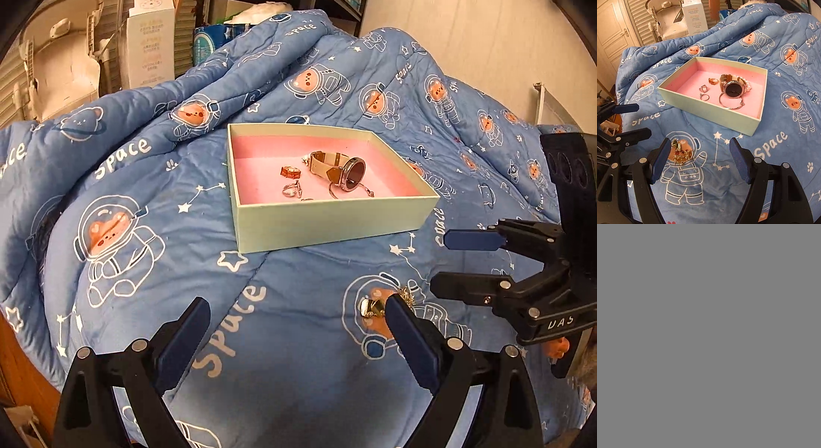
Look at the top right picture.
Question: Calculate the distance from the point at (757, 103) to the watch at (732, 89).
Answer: 6.3 centimetres.

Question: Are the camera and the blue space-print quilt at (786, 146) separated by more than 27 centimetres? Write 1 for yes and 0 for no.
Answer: 0

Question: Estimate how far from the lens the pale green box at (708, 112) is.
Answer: 17.1 centimetres.

